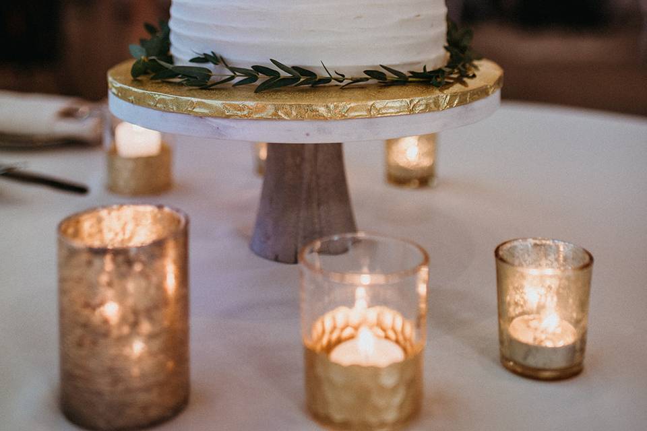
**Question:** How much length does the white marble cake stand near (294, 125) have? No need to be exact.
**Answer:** Approximately 258 millimeters.

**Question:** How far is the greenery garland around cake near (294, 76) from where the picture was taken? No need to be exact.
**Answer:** Approximately 820 millimeters.

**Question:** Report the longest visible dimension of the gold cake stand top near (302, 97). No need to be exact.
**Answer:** Approximately 256 millimeters.

